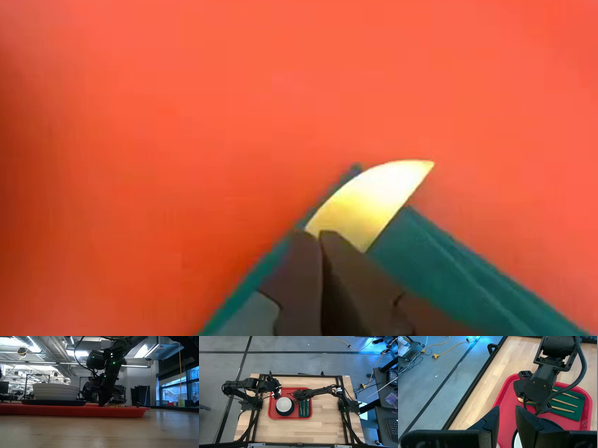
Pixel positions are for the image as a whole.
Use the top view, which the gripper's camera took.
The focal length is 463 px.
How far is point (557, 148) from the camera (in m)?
0.12
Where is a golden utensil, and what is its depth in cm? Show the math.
Location: (373, 197)
Endpoints: (350, 180), (393, 216)
Size in the image = sqrt((393 - 350)^2 + (216 - 180)^2) = 56 px
Actual size: about 1.4 cm
Distance = focal length * actual size / size in the image = 463 * 1.4 / 56 = 11.6 cm
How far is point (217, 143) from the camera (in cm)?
11.9
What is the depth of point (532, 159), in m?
0.12
